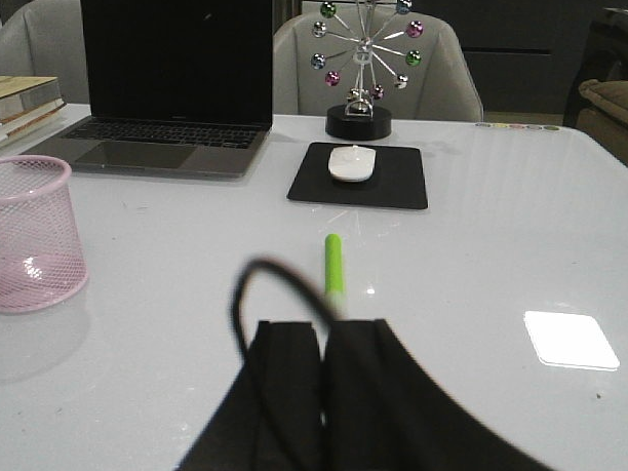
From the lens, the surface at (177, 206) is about five hundred sixty-eight millimetres away.
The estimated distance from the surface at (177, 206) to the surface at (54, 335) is two hundred twenty millimetres.
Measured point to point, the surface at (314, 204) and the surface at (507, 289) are two hundred thirty-three millimetres apart.
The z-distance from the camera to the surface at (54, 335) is three hundred eighty millimetres.
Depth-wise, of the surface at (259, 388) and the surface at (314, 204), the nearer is the surface at (259, 388).
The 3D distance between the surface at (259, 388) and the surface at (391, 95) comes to nine hundred ninety-three millimetres.
